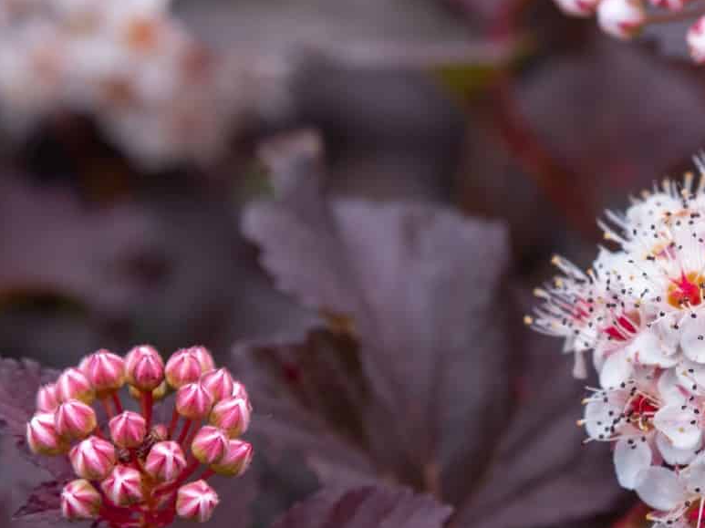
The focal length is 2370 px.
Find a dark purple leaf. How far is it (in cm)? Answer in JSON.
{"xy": [418, 363], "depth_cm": 25.8}
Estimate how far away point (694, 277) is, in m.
0.229
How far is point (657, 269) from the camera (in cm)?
23.2
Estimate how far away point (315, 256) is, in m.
0.255
